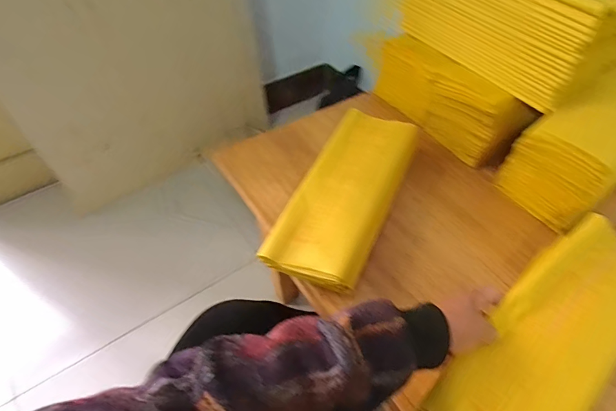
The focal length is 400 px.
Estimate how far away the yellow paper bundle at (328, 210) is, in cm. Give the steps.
Edge pixels: (374, 116), (301, 279)
Physical size ≈ 26.4 cm
Apparent size = sqrt((374 - 301)^2 + (279 - 116)^2) = 179 px
Depth = focal length * physical size / apparent size = 400 * 26.4 / 179 = 59.0 cm
